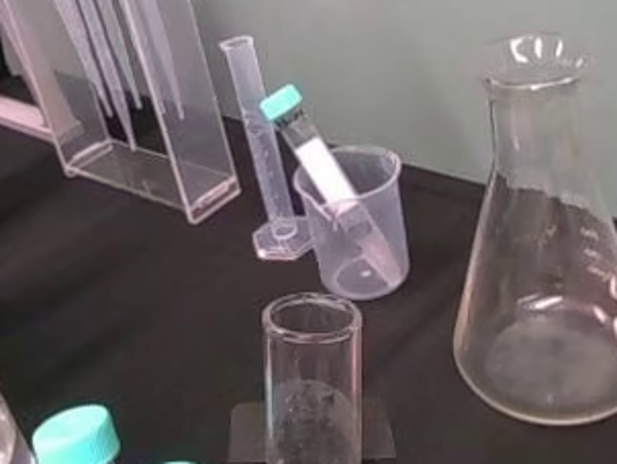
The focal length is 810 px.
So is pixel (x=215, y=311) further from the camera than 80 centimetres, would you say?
Nope.
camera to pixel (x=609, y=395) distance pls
34.3 centimetres.
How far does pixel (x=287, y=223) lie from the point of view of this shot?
49.4 centimetres.
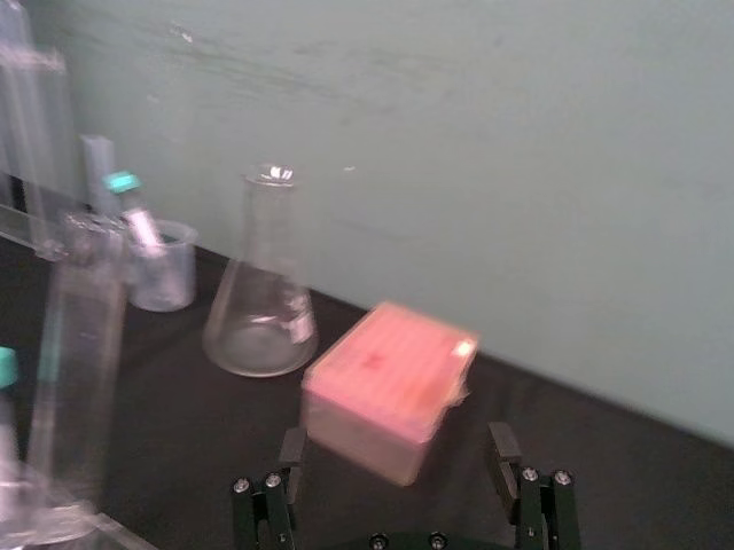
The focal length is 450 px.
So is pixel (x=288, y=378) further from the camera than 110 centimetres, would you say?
Nope.
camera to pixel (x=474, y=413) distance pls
53.3 centimetres.
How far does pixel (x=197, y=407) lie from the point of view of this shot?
47.1 centimetres.
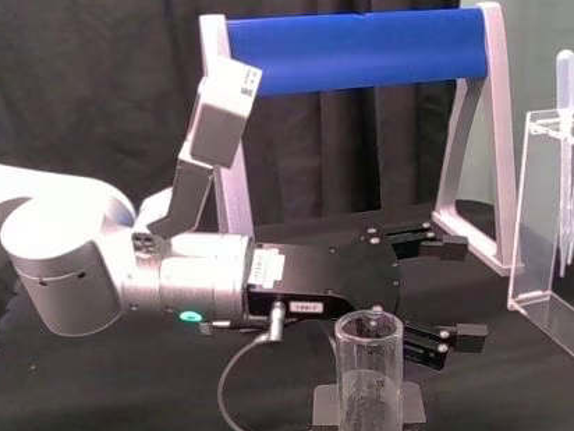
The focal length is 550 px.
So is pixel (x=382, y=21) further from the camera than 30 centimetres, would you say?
Yep.
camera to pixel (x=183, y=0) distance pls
111.1 centimetres.
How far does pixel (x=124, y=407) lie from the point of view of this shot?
44.1 centimetres.
